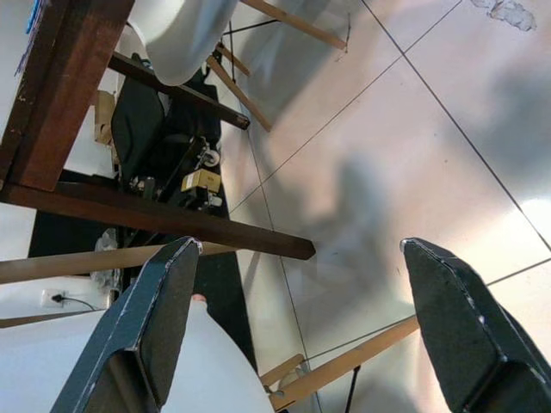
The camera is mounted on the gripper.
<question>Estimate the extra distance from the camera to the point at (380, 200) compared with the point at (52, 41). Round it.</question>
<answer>0.46 m.</answer>
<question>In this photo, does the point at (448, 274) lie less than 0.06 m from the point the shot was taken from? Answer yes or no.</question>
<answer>No.</answer>
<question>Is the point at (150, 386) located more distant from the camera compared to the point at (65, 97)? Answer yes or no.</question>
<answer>No.</answer>
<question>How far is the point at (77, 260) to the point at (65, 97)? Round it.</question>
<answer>0.47 m.</answer>
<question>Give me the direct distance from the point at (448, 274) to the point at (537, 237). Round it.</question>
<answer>0.65 m.</answer>
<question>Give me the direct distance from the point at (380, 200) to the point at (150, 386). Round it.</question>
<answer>0.81 m.</answer>
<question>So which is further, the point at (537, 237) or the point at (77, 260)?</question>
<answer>The point at (77, 260).</answer>
